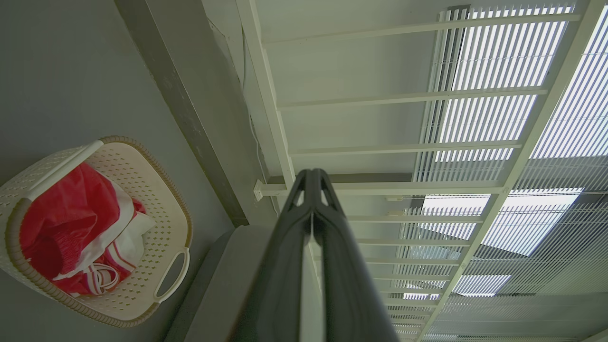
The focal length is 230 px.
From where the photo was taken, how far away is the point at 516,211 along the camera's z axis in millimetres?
1089

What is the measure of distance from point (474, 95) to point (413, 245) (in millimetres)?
812

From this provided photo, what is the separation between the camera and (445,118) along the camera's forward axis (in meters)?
0.776

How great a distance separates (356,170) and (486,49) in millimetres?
720

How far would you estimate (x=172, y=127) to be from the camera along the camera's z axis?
65.8cm

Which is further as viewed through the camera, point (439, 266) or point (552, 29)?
point (439, 266)

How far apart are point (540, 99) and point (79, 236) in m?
1.082

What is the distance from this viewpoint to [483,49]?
0.652m

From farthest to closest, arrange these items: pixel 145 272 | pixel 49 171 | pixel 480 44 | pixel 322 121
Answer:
pixel 322 121, pixel 480 44, pixel 145 272, pixel 49 171

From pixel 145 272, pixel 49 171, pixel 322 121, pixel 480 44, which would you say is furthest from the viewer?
pixel 322 121

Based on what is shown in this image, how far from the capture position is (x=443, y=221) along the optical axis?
1.024 m

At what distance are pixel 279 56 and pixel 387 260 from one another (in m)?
1.177

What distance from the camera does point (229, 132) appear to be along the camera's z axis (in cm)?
83.2

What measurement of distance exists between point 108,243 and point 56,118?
0.782 ft

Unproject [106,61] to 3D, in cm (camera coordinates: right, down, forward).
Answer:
(-41.7, -21.7, 47.3)

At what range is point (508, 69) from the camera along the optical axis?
2.193 feet

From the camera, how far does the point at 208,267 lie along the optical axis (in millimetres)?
677

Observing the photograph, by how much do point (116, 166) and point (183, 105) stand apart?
28.6 centimetres

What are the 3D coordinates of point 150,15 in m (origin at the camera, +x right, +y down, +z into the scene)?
(-0.341, -0.330, 0.501)

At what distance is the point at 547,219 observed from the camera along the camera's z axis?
1.096 m

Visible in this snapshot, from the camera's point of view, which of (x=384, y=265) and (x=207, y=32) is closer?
(x=207, y=32)

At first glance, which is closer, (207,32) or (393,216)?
(207,32)

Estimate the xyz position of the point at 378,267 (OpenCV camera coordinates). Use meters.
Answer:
(0.437, 0.606, 1.350)
